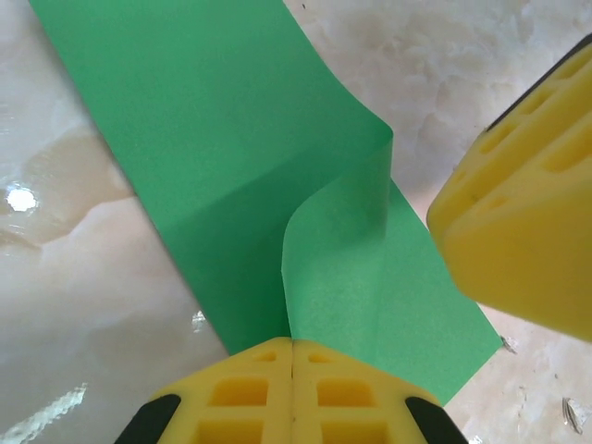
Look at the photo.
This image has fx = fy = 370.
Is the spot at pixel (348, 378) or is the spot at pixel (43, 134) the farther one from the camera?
The spot at pixel (43, 134).
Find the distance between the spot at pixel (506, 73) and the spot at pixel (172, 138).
19.5cm.
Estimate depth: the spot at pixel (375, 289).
13.3cm.
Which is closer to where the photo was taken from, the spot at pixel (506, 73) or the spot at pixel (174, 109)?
The spot at pixel (174, 109).
